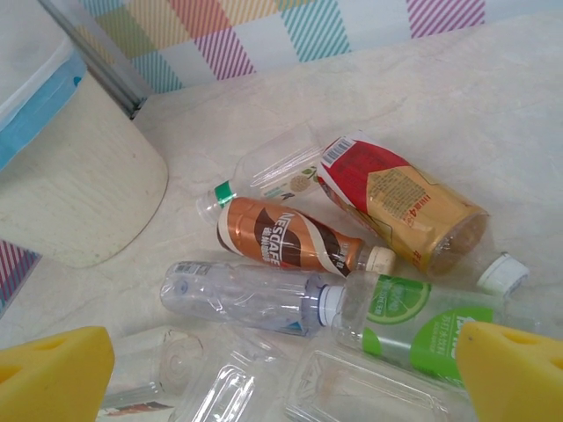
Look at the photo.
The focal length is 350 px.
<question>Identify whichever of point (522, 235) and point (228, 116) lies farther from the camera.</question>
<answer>Point (228, 116).</answer>
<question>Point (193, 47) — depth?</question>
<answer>24.0 inches.</answer>
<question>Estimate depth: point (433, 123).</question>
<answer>14.6 inches.</answer>
